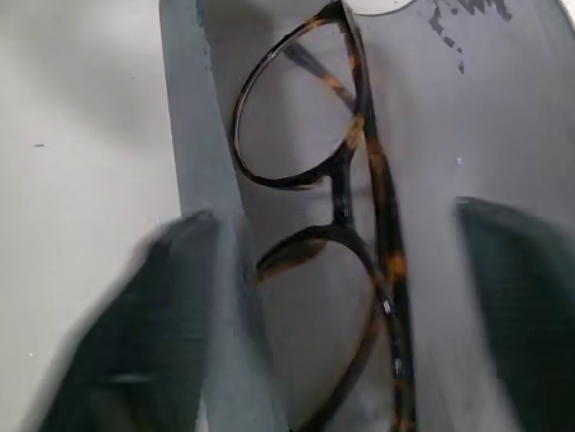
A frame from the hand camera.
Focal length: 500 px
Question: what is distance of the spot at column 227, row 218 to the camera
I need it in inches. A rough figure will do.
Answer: about 4 in

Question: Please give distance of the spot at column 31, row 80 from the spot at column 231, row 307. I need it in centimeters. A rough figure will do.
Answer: about 14 cm

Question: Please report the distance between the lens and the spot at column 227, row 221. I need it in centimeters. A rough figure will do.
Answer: about 10 cm

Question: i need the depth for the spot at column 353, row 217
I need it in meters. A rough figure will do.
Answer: about 0.14 m

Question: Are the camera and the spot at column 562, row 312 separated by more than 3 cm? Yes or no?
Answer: yes

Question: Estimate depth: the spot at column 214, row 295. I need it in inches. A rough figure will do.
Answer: about 4 in

